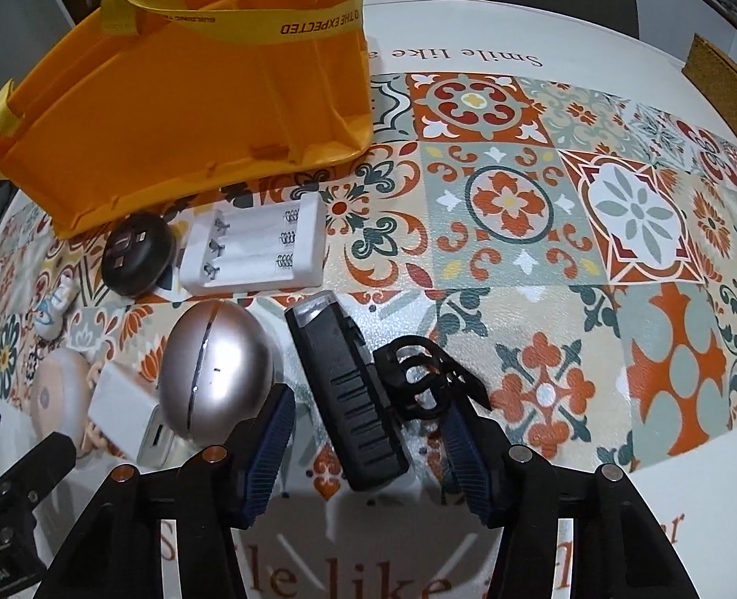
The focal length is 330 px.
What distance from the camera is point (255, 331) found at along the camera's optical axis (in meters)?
0.13

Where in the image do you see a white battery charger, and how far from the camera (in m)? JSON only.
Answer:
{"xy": [253, 250], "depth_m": 0.160}

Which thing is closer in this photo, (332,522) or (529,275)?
(332,522)

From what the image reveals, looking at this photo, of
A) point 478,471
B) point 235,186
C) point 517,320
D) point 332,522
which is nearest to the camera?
point 478,471

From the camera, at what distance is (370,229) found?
0.536ft

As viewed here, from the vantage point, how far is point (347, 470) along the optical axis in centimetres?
10.4

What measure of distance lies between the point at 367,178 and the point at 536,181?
0.322 feet

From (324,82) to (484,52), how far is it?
0.701ft

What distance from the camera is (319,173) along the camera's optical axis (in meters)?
0.18

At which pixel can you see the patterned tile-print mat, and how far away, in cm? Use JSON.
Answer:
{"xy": [547, 196], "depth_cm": 16.0}

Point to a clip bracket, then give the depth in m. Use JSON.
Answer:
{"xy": [387, 369], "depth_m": 0.118}

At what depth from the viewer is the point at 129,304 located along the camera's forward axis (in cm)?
16.7

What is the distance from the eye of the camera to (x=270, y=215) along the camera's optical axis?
0.17 m

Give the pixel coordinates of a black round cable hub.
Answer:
(139, 254)

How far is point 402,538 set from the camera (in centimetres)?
10.5

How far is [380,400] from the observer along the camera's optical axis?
111 mm

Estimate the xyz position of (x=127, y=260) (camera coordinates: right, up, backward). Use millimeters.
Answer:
(-136, 23, -149)

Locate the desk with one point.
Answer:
[653,499]

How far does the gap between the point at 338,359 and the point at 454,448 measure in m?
0.05

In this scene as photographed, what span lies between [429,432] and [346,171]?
0.478ft

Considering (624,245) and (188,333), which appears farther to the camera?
(624,245)

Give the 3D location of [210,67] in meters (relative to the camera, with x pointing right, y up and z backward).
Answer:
(-0.072, 0.108, -0.111)
